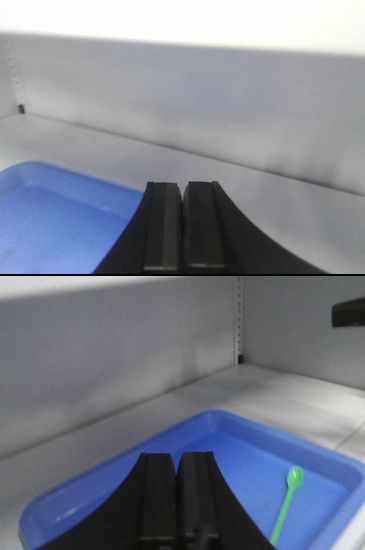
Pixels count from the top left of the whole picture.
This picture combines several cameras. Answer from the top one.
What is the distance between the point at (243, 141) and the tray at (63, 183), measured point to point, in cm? 30.0 centimeters
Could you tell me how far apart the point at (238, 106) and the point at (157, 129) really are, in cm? 18.0 centimeters
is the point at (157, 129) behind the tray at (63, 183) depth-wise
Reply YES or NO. YES
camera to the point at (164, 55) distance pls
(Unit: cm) 50.0 centimeters
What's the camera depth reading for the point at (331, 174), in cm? 44.3 centimeters
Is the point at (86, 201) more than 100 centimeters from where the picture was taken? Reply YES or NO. NO
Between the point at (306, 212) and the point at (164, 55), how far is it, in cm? 33.9 centimeters
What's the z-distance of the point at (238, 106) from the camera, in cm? 47.2 centimeters
